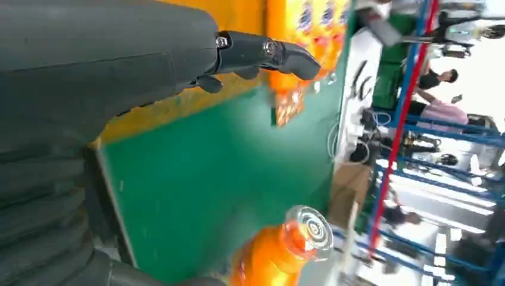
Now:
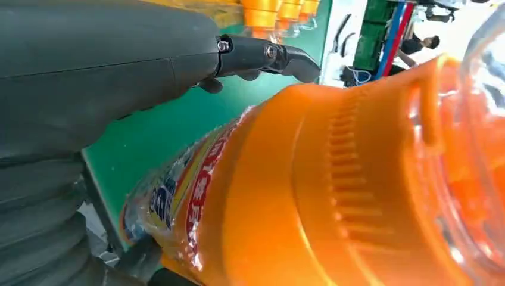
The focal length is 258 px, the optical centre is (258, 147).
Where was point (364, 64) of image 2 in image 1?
[382, 102]
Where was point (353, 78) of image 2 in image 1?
[373, 120]
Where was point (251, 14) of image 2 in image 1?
[274, 79]
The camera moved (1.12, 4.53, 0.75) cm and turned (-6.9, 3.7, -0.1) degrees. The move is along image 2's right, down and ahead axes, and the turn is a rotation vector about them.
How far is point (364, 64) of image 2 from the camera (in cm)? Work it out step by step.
Same point in image 1: (382, 102)
Lens distortion: small
Corrected for the turn = (382, 102) rotated by (6.9, -3.7, 0.1) degrees = (365, 71)
Parallax in y = 71 − 64 = 7 px, too small to triangulate
Estimated depth ≈ 170.1 cm
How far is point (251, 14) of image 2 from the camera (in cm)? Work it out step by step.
Same point in image 1: (274, 79)
Lens distortion: small
Corrected for the turn = (274, 79) rotated by (6.9, -3.7, 0.1) degrees = (258, 45)
Parallax in y = 45 − 14 = 31 px
Pixels from centre = 45 − 147 = -102 px
Depth = (focal length × move down − pixels from centre × move ahead) / parallax = (258 × 4.53 − (-102) × 0.75) / 31 = (1168.74 − (-76.5)) / 31 = 1245.24 / 31 = 40.2 cm
